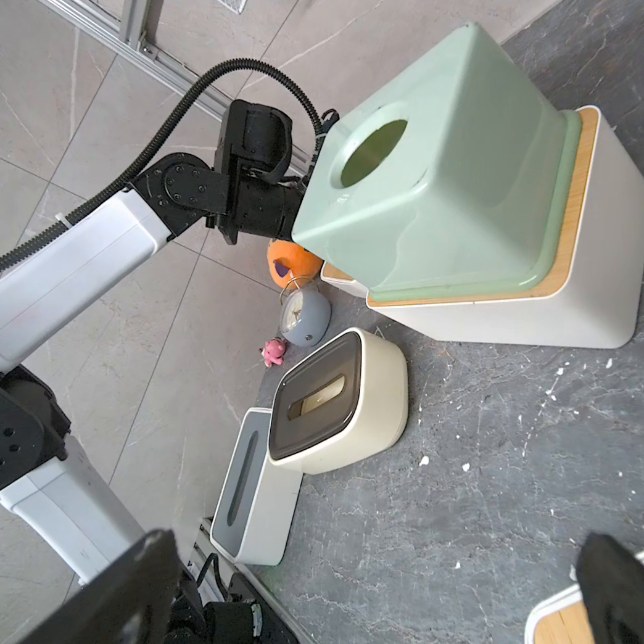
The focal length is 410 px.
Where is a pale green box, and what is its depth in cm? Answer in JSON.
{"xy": [432, 210], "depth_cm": 22.4}
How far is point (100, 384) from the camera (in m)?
0.703
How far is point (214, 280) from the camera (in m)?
0.833
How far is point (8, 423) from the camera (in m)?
0.361
